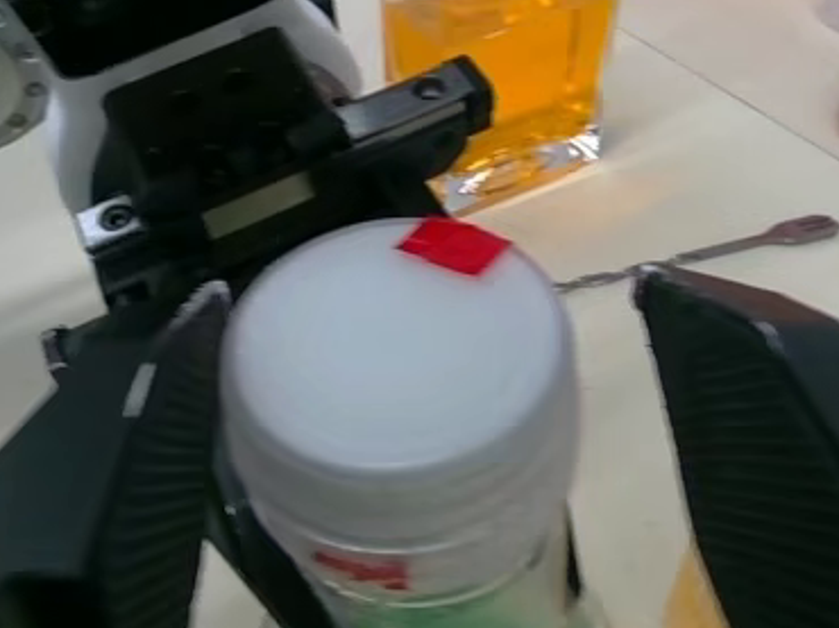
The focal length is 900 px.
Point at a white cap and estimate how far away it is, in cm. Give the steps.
Pixel: (402, 416)
Edge pixels: (225, 405), (577, 405)
Span in the image = 577 − 225 = 352 px
Actual span ≈ 3.6 cm
Depth = focal length × actual span / span in the image = 900 × 3.6 / 352 = 9.2 cm
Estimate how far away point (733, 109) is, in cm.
45.1
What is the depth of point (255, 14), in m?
0.15
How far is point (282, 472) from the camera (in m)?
0.09
